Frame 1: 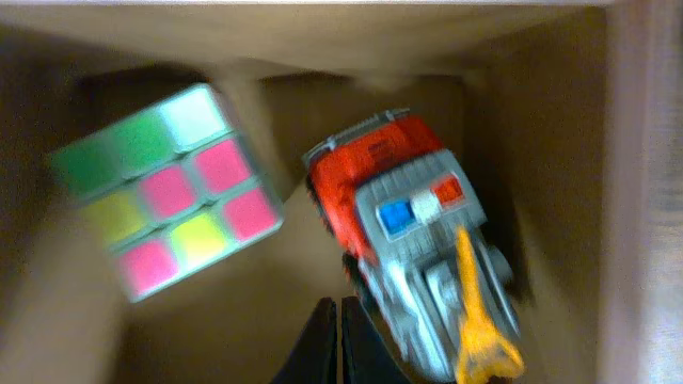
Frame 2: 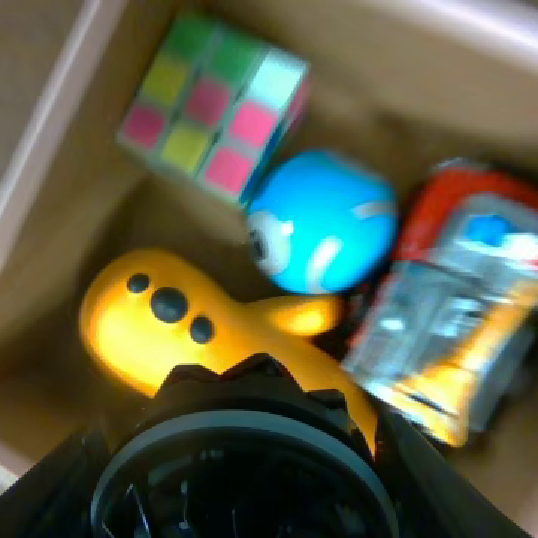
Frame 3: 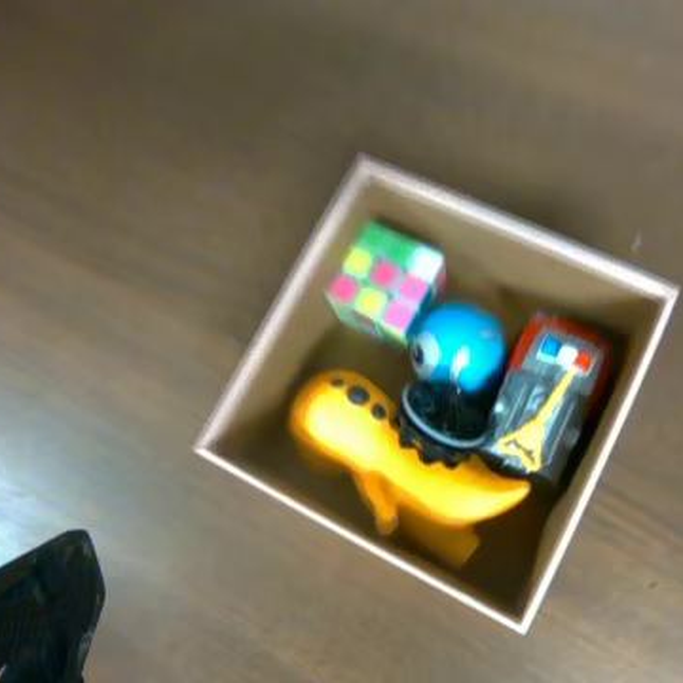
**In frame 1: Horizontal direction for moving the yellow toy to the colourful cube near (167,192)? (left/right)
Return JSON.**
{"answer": "left"}

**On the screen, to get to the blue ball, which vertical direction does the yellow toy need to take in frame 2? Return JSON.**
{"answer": "up"}

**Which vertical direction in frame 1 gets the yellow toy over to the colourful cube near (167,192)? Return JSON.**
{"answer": "up"}

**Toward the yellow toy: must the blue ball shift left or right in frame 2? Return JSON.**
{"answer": "left"}

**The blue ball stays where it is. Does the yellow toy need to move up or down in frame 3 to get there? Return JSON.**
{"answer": "up"}

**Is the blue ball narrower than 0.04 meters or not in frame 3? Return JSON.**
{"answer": false}

